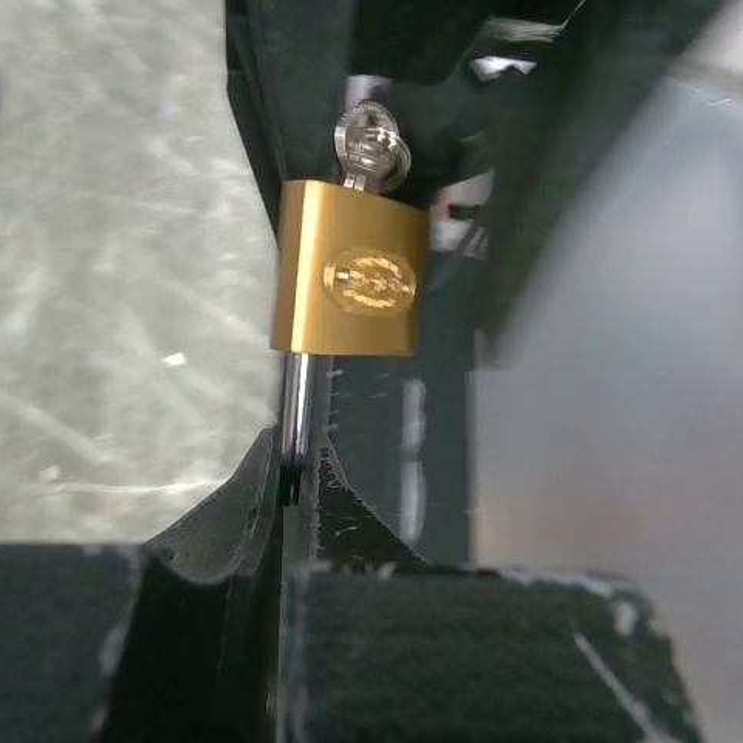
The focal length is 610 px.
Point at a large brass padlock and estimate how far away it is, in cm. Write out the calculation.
Location: (352, 243)
Opposite edges: (344, 355), (357, 191)
Apparent span = sqrt((357 - 344)^2 + (355 - 191)^2) = 165 px
Real span ≈ 3.0 cm
Depth = focal length * real span / apparent span = 610 * 3.0 / 165 = 11.1 cm
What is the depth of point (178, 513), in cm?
38.1
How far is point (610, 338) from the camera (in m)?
0.544
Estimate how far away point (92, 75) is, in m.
0.459
